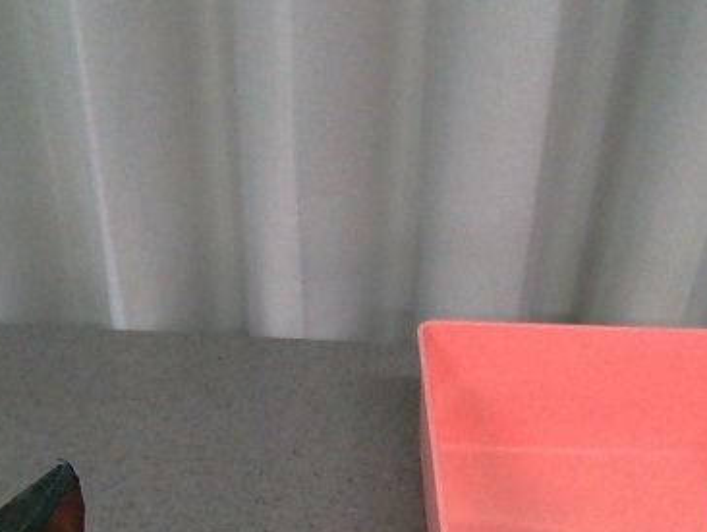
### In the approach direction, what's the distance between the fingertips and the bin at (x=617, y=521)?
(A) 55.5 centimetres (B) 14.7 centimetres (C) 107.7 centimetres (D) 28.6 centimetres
D

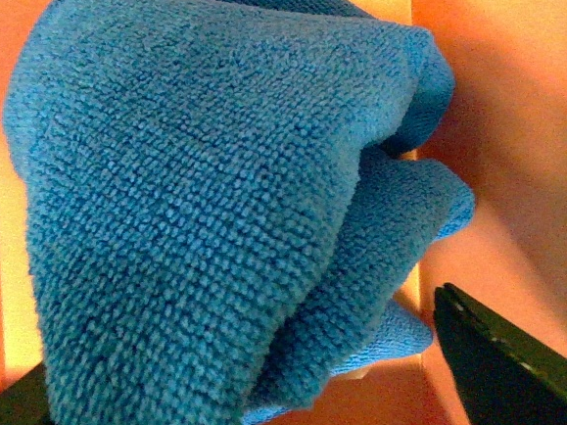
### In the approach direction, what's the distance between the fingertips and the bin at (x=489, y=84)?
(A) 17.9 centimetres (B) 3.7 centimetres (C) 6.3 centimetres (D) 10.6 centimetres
C

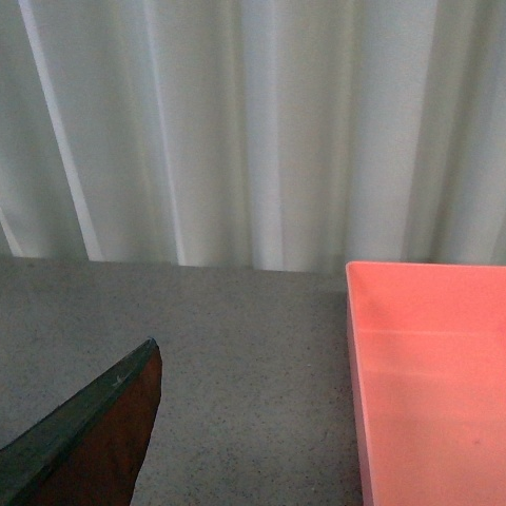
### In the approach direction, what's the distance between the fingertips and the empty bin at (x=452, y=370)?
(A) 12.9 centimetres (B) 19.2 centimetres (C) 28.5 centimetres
C

